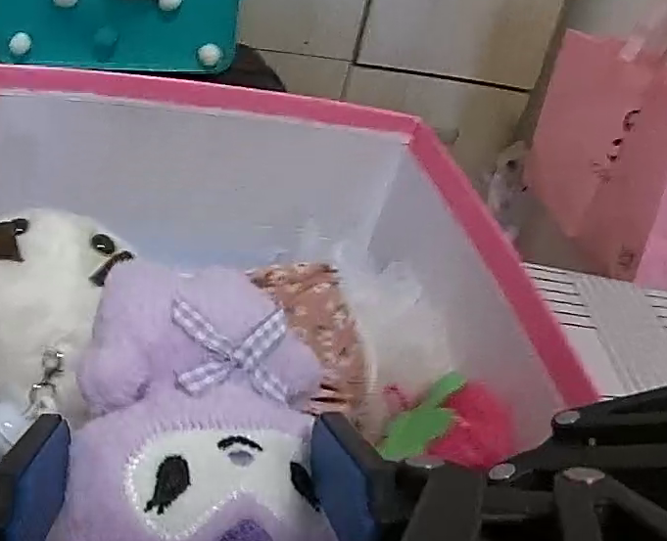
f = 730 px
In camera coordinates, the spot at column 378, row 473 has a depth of 4.6 inches.
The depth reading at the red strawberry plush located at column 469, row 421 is 9.9 inches.
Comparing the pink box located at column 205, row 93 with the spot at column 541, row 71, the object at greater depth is the spot at column 541, row 71.
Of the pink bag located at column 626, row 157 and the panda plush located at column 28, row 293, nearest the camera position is the panda plush.
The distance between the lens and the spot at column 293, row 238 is 14.5 inches.
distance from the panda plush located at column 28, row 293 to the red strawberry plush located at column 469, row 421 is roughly 6.2 inches
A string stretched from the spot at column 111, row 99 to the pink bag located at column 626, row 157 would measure 29.8 inches.
